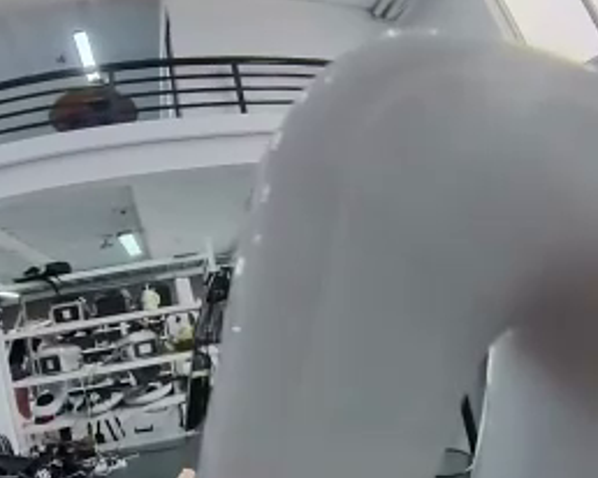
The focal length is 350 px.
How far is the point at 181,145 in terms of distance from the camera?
2.86 metres

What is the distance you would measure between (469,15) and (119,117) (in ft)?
12.67

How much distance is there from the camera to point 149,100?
328.1 centimetres

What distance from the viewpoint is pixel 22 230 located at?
11.104 feet

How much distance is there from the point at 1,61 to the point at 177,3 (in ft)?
9.64

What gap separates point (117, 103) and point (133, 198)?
0.93 m

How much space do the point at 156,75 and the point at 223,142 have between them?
3.715 ft

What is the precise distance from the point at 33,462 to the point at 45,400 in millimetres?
798

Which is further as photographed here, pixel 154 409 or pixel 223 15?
pixel 223 15

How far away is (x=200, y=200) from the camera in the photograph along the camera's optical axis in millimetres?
3833

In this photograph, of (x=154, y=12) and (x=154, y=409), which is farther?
(x=154, y=12)

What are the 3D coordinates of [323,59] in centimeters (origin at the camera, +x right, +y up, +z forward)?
(29.6, 200.3, 383.8)

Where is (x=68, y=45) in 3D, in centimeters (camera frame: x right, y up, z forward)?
(-314.3, 292.0, 420.8)

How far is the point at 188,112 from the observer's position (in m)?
3.35

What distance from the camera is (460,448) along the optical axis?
1.23 metres

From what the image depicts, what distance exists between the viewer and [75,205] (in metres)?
3.29

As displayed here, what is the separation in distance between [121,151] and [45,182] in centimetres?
66.9

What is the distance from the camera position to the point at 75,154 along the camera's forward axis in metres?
2.53

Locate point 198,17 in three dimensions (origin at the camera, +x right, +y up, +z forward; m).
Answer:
(-1.056, 2.541, 3.659)

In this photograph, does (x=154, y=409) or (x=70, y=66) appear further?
(x=70, y=66)

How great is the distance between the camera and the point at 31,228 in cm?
342.5
